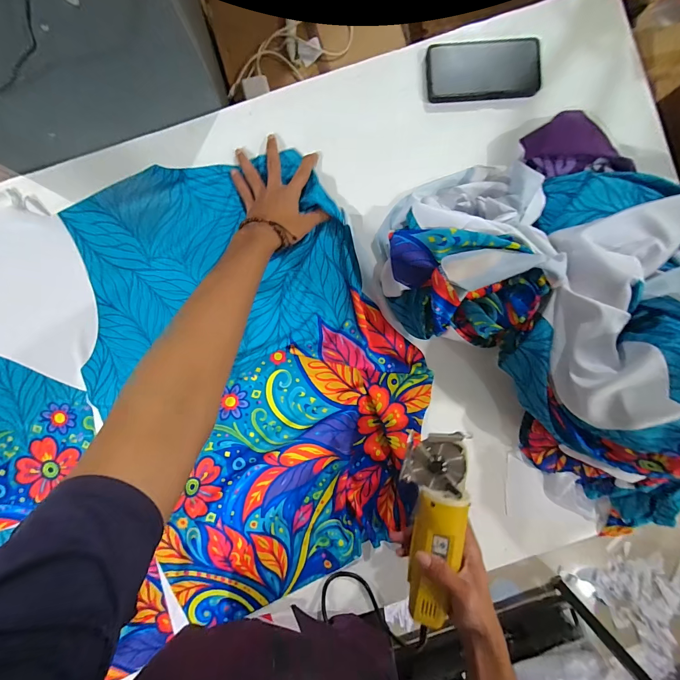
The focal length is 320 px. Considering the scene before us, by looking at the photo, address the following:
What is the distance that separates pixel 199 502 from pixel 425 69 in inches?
29.01

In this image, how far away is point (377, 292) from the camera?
0.479m

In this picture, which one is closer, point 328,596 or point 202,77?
point 202,77

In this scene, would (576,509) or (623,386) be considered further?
(576,509)

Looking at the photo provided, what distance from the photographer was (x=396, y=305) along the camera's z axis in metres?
0.466

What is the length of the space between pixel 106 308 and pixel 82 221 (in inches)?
5.21

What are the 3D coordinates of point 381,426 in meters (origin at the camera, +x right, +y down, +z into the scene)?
(0.064, 0.133, 0.492)

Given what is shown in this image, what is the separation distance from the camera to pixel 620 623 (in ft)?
4.111

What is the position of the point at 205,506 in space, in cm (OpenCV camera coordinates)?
(-20.6, 25.4, 49.1)

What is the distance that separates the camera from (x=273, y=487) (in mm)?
498

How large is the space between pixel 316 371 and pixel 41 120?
0.481m

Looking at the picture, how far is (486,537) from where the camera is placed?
48.1 cm

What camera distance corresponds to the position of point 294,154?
487 millimetres

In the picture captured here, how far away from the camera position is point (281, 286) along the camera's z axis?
19.34 inches

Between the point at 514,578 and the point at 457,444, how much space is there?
61.48 inches

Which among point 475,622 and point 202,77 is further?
point 202,77

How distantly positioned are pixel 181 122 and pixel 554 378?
2.046 ft

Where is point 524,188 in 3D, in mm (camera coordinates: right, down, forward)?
(247, -202, 430)

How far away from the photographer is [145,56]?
1.213 feet

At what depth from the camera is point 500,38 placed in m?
0.479

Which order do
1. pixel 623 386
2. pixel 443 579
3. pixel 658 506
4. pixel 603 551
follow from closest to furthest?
pixel 623 386, pixel 443 579, pixel 658 506, pixel 603 551

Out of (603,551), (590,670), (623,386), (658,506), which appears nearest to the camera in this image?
(623,386)

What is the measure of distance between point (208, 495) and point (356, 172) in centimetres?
54.6
